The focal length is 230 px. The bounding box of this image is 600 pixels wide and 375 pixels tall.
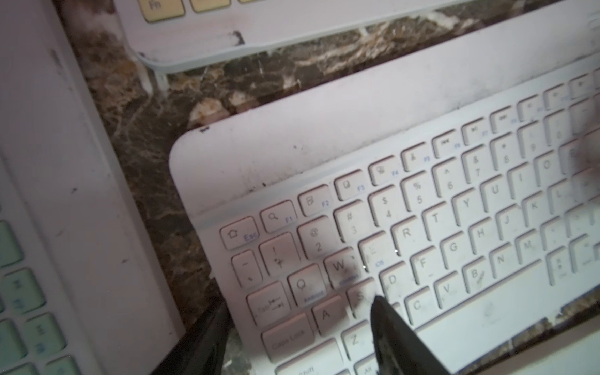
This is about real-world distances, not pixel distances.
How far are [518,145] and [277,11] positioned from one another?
127 millimetres

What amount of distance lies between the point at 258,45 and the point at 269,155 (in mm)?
39

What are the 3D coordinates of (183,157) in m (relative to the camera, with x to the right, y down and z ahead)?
(-0.044, -0.010, 0.085)

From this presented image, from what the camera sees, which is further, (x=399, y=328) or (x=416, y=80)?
(x=416, y=80)

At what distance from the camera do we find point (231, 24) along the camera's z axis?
0.081m

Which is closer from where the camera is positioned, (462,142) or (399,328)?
(399,328)

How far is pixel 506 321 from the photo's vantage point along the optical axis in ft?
0.406

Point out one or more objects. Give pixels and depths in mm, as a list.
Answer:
- white-keyed keypad (436,193): 106 mm

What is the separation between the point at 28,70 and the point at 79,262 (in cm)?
6.0

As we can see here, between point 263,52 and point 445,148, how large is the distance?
8.9cm

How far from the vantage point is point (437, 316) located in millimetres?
114

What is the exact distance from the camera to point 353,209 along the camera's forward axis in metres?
0.099

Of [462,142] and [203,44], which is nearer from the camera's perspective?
[203,44]

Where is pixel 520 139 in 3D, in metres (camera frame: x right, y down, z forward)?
(0.108, -0.022, 0.112)

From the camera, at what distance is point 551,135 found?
11.6cm

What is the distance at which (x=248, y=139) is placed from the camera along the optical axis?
89 millimetres

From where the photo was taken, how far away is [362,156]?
0.320ft

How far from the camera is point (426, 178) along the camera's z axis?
10.4 centimetres
